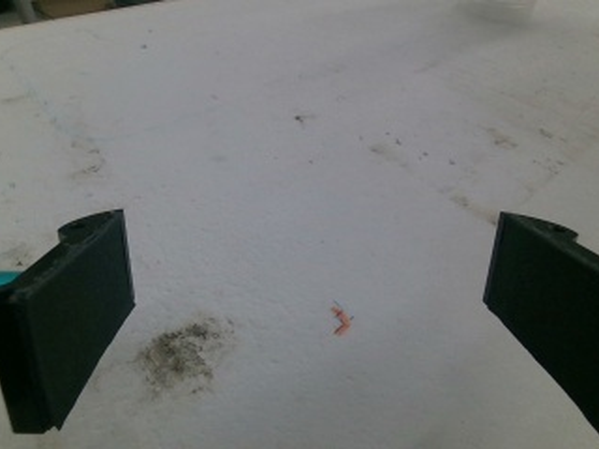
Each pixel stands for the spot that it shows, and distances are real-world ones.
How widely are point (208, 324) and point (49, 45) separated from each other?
28.7 centimetres

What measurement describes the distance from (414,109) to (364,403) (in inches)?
7.77

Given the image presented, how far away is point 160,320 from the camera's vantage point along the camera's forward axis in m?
0.14

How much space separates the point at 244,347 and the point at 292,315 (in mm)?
21

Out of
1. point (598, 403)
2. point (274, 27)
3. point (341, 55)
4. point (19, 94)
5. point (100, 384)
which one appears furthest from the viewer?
point (274, 27)

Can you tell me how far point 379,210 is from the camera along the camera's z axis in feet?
0.62

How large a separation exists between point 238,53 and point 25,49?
16.2 cm

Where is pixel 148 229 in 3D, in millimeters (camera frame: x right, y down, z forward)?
(-64, 2, 168)

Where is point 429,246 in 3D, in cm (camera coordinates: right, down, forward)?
(5.4, 0.9, 17.5)

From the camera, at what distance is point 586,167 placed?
0.23 m

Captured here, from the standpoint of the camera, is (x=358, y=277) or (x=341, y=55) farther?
(x=341, y=55)

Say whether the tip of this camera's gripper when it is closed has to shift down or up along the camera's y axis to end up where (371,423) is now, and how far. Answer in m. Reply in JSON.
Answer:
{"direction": "down", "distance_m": 0.050}

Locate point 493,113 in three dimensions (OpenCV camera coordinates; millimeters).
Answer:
(123, -71, 267)

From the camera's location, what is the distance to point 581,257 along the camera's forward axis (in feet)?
0.25

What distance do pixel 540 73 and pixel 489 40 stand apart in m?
0.07

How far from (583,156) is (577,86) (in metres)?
0.10

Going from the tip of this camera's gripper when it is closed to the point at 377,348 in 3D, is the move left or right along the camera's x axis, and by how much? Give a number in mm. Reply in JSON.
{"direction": "right", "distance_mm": 24}

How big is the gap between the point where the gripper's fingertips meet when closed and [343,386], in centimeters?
4.5

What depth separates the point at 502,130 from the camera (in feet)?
0.83

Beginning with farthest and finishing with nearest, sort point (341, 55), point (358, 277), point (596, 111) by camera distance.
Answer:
point (341, 55) > point (596, 111) > point (358, 277)

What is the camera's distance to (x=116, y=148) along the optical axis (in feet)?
0.69

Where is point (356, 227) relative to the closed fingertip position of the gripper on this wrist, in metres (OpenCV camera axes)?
(0.023, -0.006, 0.066)

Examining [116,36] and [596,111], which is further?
[116,36]

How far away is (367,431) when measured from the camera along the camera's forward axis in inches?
4.59

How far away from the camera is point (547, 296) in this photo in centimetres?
8.3

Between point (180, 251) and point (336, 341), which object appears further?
point (180, 251)

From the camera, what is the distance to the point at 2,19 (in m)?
1.54
